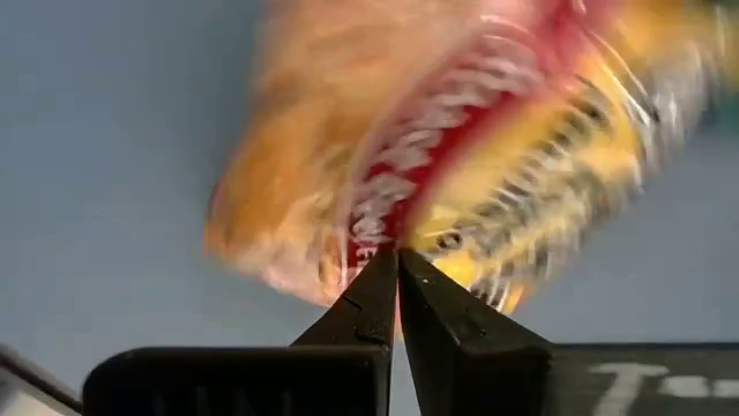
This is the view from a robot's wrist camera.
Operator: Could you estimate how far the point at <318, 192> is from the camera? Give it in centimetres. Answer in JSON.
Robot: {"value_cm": 11.3}
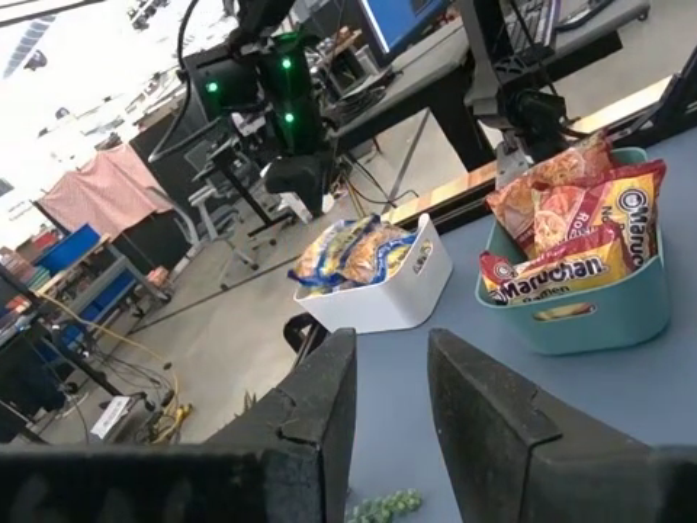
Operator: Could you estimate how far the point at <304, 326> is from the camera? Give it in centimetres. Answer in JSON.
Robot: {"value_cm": 71.9}
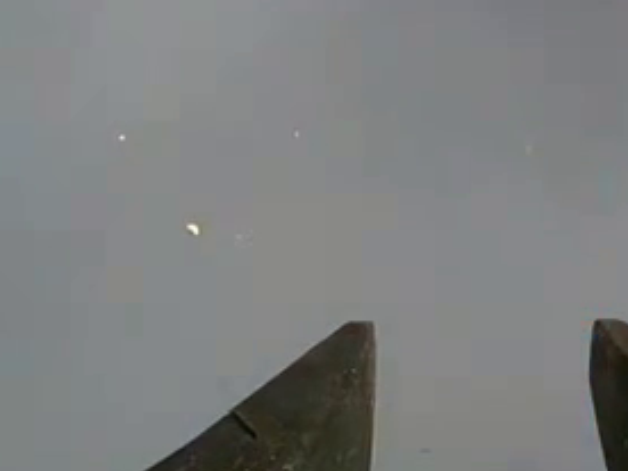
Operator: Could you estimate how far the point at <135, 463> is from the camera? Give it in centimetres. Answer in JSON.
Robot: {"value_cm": 24.4}
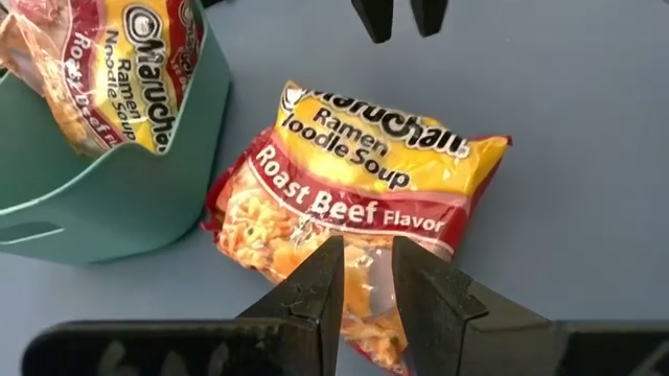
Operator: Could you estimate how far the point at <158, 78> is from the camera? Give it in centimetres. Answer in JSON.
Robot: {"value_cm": 20.3}
